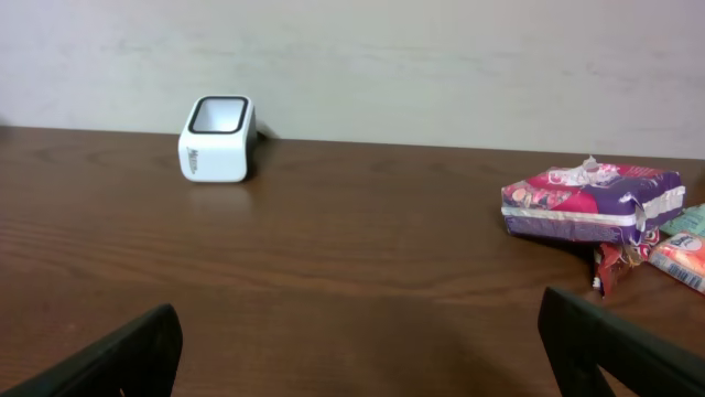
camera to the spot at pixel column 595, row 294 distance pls 32.3 cm
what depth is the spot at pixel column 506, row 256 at 36.9 cm
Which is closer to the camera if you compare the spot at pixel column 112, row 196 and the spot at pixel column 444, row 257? the spot at pixel column 444, row 257
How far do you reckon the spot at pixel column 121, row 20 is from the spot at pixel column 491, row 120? 57.2 cm
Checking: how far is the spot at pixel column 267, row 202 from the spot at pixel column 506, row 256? 27.9 cm
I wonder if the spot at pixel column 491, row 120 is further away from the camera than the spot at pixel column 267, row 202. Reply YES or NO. YES
